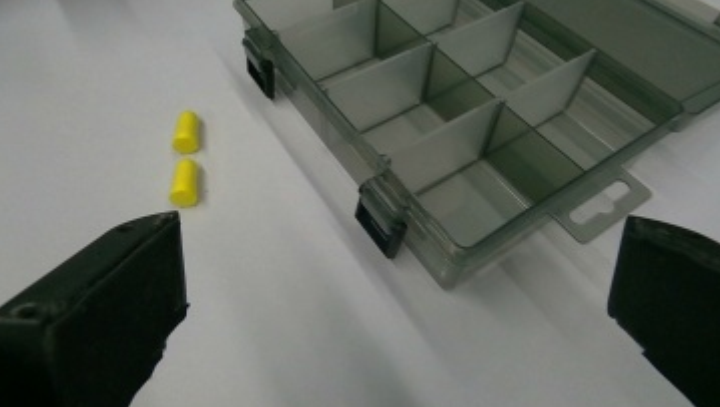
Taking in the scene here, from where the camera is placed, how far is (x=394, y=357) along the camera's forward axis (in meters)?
0.172

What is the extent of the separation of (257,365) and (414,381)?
6.0 cm

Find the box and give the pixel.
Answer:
[460, 93]

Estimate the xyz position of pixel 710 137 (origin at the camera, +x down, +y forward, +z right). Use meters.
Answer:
(-0.036, 0.236, 0.189)

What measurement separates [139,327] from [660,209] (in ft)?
0.751

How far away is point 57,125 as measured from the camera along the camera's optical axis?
24.1 cm

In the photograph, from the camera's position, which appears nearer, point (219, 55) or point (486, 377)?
point (486, 377)

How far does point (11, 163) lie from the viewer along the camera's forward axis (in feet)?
0.740

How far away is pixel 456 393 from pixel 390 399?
0.98 inches

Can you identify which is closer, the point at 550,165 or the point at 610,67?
the point at 550,165

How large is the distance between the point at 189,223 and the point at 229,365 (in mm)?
71

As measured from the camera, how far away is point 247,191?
215 millimetres

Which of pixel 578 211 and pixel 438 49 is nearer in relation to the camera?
pixel 578 211

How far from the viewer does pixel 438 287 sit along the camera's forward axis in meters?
0.188

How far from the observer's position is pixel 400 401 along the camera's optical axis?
0.533 ft

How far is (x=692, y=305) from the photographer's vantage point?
0.070m

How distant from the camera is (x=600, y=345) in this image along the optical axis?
0.573 ft

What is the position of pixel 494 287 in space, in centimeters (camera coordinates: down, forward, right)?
(3.6, 18.8, 5.7)
